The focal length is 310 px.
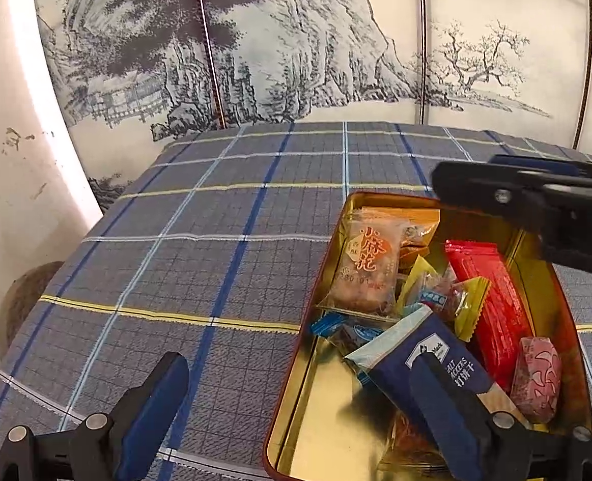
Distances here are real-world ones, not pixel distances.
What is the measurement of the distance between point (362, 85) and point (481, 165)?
2.172 feet

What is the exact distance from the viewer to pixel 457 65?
598mm

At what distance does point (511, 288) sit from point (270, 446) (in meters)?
0.193

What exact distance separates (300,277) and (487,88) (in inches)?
28.12

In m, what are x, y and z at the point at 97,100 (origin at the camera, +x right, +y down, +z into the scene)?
(-0.539, -0.399, 0.671)

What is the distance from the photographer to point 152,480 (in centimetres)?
13.6

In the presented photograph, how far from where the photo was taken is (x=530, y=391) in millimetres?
128

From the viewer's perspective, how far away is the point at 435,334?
157 millimetres

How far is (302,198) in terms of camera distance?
1.224 ft

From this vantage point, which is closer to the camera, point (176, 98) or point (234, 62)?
point (234, 62)

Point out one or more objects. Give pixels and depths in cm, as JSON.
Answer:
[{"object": "navy cracker packet", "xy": [397, 354], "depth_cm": 14.6}, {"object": "blue-grey checked tablecloth", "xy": [201, 254], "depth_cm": 30.6}, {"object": "painted landscape screen", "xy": [302, 26], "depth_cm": 58.5}, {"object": "pink sweet", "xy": [535, 376], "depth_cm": 13.2}, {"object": "gold tin", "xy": [343, 434], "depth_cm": 15.8}, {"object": "long red wrapper", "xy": [490, 301], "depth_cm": 17.5}]

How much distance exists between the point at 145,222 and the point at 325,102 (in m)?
0.520

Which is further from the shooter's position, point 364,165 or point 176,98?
point 176,98

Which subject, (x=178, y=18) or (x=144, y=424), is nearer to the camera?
(x=144, y=424)

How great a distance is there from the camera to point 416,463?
0.437ft

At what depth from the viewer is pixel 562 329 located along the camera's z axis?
0.149 meters

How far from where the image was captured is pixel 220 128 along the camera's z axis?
0.747 m

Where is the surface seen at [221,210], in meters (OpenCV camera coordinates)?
(-0.090, -0.037, 0.372)
